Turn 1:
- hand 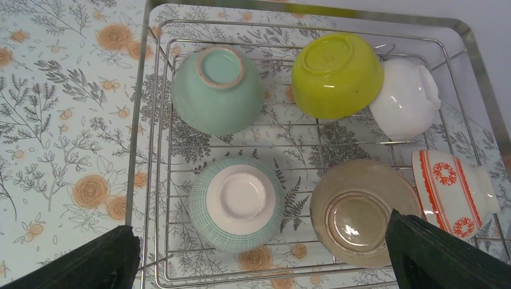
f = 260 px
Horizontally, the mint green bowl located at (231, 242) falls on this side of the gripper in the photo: left
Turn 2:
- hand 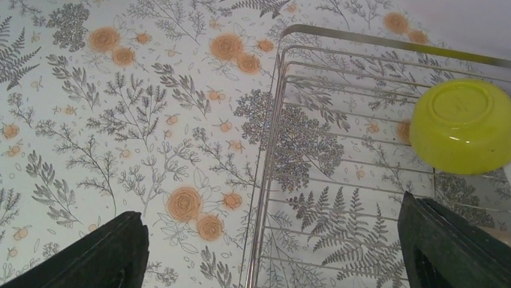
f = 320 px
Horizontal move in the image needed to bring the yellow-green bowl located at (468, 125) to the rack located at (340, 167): left.
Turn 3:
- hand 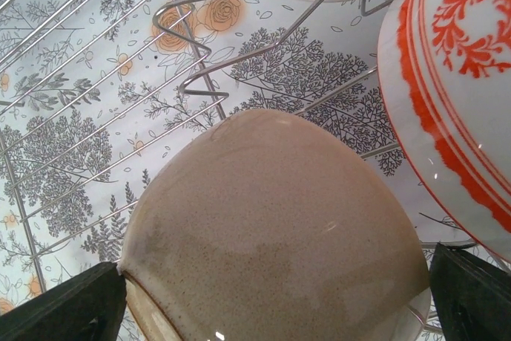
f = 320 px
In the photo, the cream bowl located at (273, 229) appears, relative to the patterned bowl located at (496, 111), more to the left.
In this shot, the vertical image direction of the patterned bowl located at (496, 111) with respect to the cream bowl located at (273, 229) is up.
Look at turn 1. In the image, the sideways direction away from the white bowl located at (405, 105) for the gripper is left.
